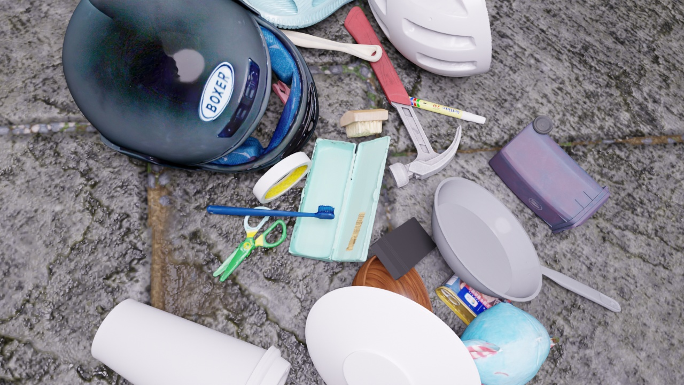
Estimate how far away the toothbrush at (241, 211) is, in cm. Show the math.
Edges: (207, 212), (334, 212)
Physical size across the view ~ 18.0 cm
Size in pixels = 334 - 207 = 127 px
Focal length ~ 490 px
Distance = focal length * physical size / size in pixels = 490 * 18.0 / 127 = 69.4 cm
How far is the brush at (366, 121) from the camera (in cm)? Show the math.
Edges: (339, 121), (387, 118)
Physical size across the view ~ 7.3 cm
Size in pixels = sqrt((387 - 339)**2 + (121 - 118)**2) = 48 px
Distance = focal length * physical size / size in pixels = 490 * 7.3 / 48 = 74.5 cm
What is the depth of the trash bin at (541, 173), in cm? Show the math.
Edges: (514, 136), (586, 220)
Physical size across the view ~ 16.9 cm
Size in pixels = sqrt((586 - 514)**2 + (220 - 136)**2) = 111 px
Distance = focal length * physical size / size in pixels = 490 * 16.9 / 111 = 74.6 cm
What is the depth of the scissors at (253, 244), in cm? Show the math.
Edges: (213, 274), (285, 225)
Physical size across the view ~ 12.6 cm
Size in pixels = sqrt((285 - 213)**2 + (274 - 225)**2) = 87 px
Distance = focal length * physical size / size in pixels = 490 * 12.6 / 87 = 71.0 cm
